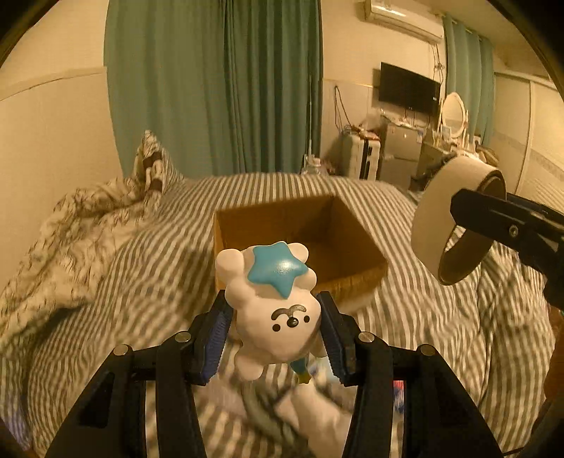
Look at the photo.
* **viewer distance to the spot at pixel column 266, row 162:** 228.1 centimeters
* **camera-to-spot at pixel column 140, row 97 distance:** 70.5 centimeters
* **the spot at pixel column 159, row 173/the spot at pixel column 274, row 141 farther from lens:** the spot at pixel column 274, row 141
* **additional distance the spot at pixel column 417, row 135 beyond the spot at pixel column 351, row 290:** 124.3 centimeters
